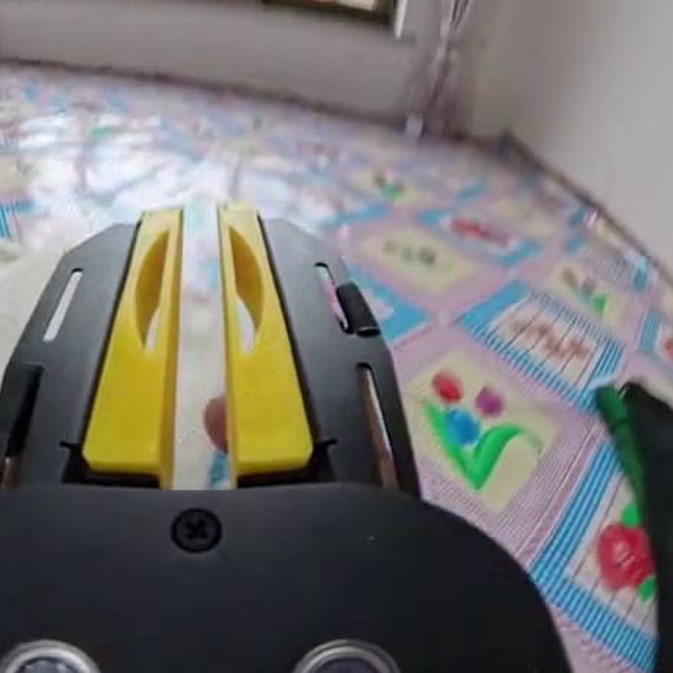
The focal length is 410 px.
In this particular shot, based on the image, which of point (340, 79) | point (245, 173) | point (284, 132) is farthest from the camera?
point (340, 79)

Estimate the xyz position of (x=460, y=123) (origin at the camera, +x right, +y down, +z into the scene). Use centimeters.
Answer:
(66.2, -97.9, 186.4)

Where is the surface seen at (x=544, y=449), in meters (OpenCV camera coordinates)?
(0.275, 0.156, 0.528)

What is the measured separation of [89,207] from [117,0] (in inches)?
59.84

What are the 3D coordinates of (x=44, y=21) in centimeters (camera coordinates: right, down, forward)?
(-135.2, -148.9, 123.9)

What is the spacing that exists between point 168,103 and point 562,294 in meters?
1.355

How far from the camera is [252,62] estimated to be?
61.05 inches

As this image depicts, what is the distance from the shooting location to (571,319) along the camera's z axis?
0.798m

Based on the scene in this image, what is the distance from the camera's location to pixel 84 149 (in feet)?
2.557

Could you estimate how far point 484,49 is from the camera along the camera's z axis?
1632 mm

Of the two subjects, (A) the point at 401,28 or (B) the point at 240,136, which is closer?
(B) the point at 240,136

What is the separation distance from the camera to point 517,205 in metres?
1.257

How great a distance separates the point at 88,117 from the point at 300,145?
2.205 ft

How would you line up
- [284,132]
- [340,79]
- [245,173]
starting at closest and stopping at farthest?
[245,173] < [284,132] < [340,79]

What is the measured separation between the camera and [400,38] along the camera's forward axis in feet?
5.229

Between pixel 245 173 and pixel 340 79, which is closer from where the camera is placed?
pixel 245 173

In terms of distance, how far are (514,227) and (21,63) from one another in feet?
7.358

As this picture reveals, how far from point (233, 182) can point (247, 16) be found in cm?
117.7

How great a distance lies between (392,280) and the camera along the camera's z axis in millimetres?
732

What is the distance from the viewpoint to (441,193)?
1.152 meters

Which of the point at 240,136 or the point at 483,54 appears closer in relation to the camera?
the point at 240,136

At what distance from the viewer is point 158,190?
73.3cm

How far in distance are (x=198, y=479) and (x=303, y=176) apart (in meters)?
0.829
